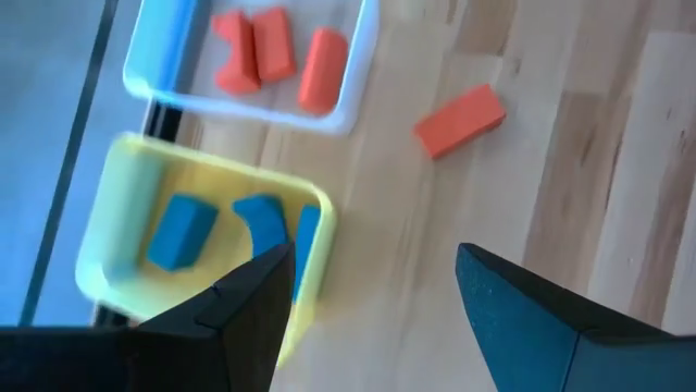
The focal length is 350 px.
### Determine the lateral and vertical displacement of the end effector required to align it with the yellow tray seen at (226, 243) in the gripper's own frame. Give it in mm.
120mm left / 87mm down.

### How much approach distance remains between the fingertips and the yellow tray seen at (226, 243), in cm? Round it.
18cm.

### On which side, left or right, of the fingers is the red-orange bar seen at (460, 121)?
Right.

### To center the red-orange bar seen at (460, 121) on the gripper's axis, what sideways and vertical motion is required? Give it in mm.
68mm right / 22mm up.

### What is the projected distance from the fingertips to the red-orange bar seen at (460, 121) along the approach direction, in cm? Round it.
16cm.

